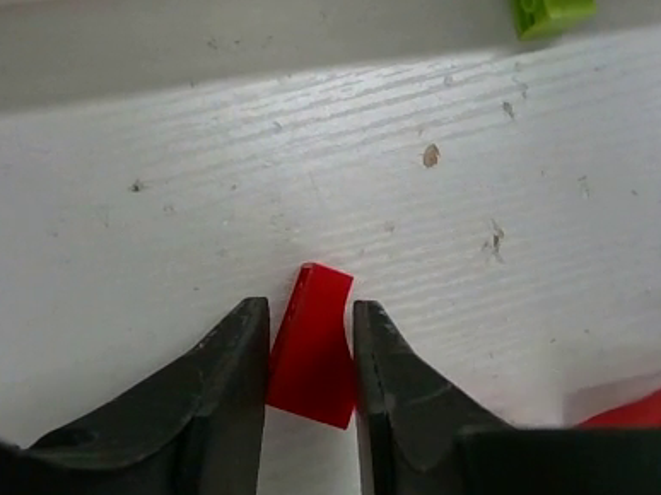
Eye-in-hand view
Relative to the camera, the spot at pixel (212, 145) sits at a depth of 155 mm.
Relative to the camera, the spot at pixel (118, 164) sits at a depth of 150 mm.
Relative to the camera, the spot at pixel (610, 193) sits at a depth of 173 mm.
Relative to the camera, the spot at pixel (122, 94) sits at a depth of 151 mm.
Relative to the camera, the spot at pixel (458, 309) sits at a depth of 164 mm.
